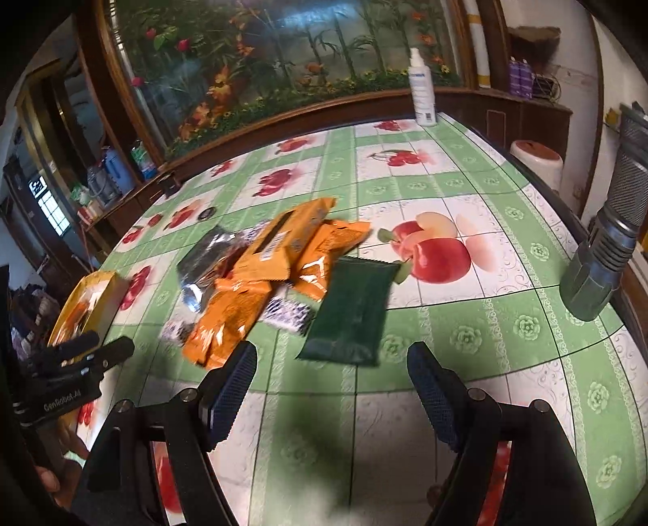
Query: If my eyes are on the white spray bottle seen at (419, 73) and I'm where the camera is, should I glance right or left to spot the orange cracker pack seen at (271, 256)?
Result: left
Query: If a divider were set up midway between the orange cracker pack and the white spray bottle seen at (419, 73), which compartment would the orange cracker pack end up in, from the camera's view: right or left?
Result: left
